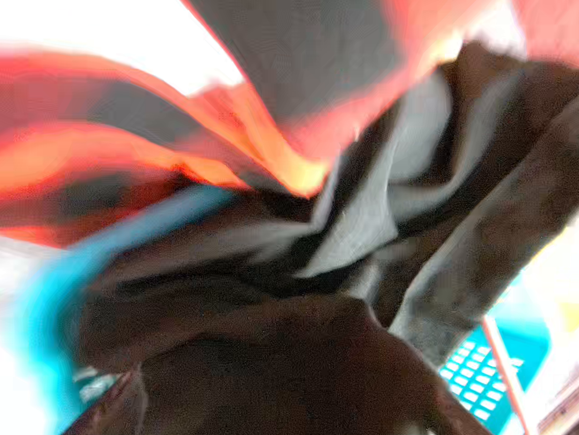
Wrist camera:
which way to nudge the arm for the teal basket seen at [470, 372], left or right Right
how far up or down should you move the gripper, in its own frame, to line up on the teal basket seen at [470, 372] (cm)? 16.6 cm down
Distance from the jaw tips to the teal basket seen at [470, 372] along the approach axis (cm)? 12.7 cm
